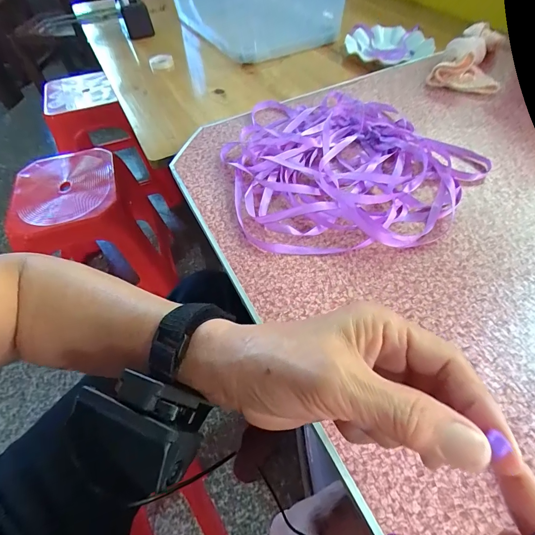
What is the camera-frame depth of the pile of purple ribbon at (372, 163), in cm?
40.7
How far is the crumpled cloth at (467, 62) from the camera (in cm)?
55.7
